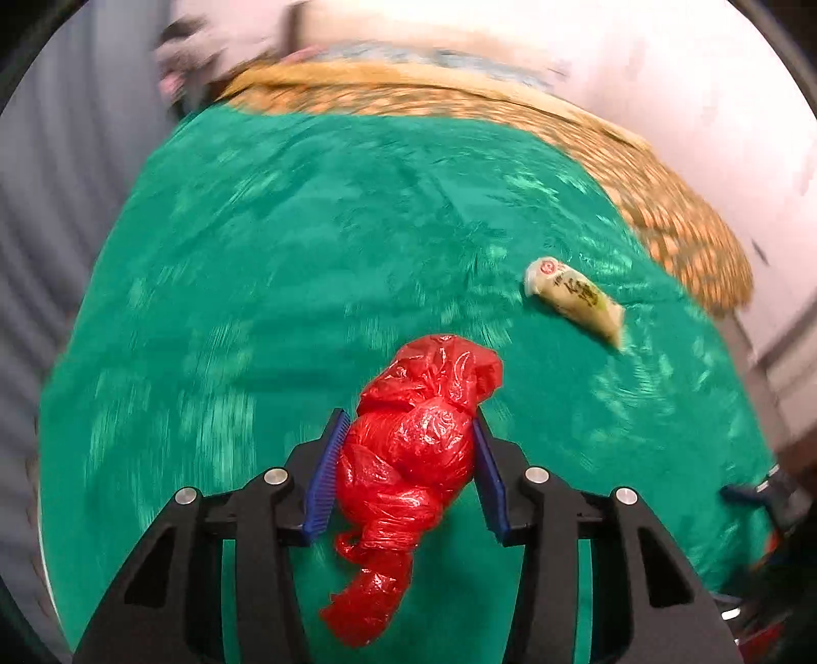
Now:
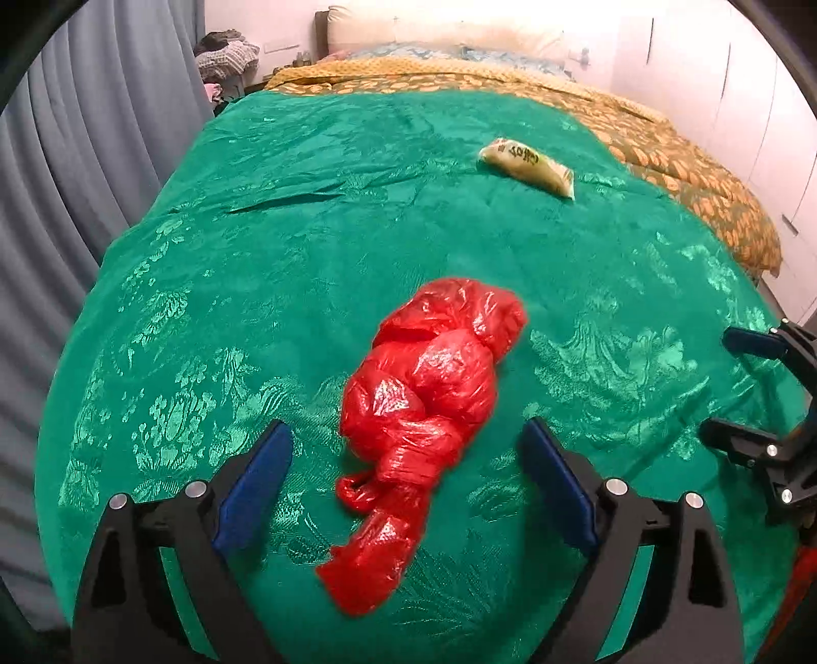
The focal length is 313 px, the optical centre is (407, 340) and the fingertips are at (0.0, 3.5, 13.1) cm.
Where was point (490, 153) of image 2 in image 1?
[544, 285]
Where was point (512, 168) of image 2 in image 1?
[565, 306]
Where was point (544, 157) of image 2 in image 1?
[602, 296]
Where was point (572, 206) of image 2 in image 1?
[619, 357]
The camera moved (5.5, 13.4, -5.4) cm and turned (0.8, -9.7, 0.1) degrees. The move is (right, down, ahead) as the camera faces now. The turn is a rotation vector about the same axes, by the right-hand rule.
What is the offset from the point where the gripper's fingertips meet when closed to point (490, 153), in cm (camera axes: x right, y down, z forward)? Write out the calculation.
In image 1: (544, 285)
Lens distortion: too large to triangulate
Depth by eye ≈ 24.0 cm
Right of the camera ≈ 7.5 cm
Down from the camera ≈ -17.0 cm
Offset = (right, down, depth) − fingertips = (7.5, -17.0, 24.0) − (0.0, 3.5, 13.1) = (7.5, -20.5, 10.9) cm
Between the fingers? no
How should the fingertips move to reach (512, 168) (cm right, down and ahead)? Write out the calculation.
In image 1: (565, 306)
Lens distortion: too large to triangulate
Depth by eye ≈ 24.0 cm
Right of the camera ≈ 9.5 cm
Down from the camera ≈ -15.5 cm
Offset = (right, down, depth) − fingertips = (9.5, -15.5, 24.0) − (0.0, 3.5, 13.1) = (9.5, -19.0, 10.9) cm
Between the fingers? no
